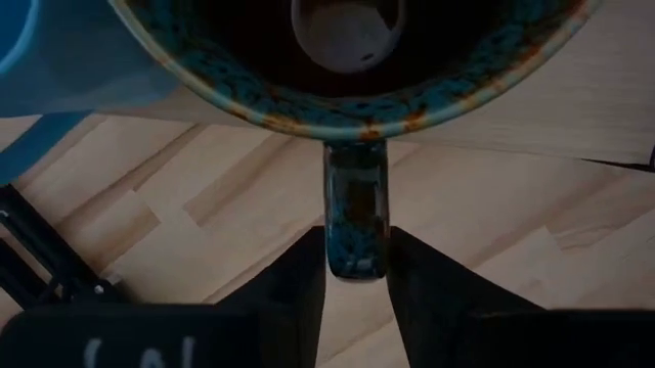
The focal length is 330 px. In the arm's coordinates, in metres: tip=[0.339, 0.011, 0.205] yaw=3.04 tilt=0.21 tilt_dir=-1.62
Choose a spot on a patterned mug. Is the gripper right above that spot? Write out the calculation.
Patterned mug: pixel (351, 122)
Where the gripper would land: (360, 244)
Offset right in the image ~ -0.005 m
Offset up in the image ~ 0.038 m
Image right, in the arm's axes = (cos(yaw), sin(yaw)) = (cos(3.04), sin(3.04)) = (-0.995, 0.101)
Image up, in the arm's axes = (-sin(yaw), cos(yaw)) = (-0.101, -0.995)
Move = offset right * image right + offset up * image up = -0.005 * (-0.995, 0.101) + 0.038 * (-0.101, -0.995) = (0.001, -0.038) m
New position = tip + move = (0.339, 0.011) + (0.001, -0.038) = (0.340, -0.027) m
Distance to move = sqrt(0.001**2 + (-0.038)**2) = 0.038 m
Lined up (within 0.02 m)? 0.038 >= 0.02, so no
